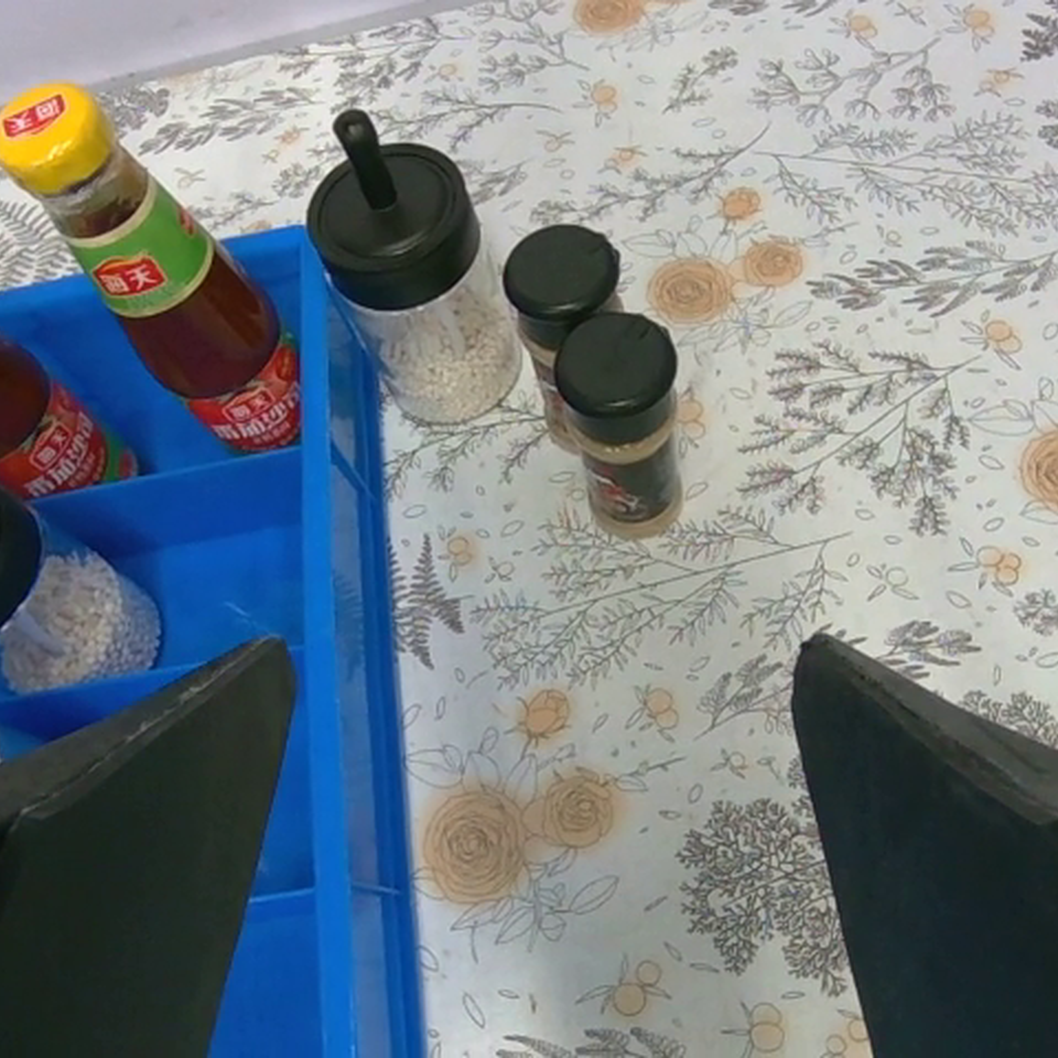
Prompt: Give me the width of the black cap at pixel [393, 230], please.
a: 3.3 centimeters
b: 27.0 centimeters
c: 13.4 centimeters
d: 6.6 centimeters
Response: d

Prompt: Estimate the real-world distance between the black cap at pixel [393, 230] and the blue tray at pixel [243, 534].
a: 15.7 centimeters
b: 33.0 centimeters
c: 69.6 centimeters
Response: a

Prompt: Which of the black cap at pixel [393, 230] or the blue tray at pixel [243, 534] is the shorter distance from the camera?
a: the blue tray
b: the black cap
Response: b

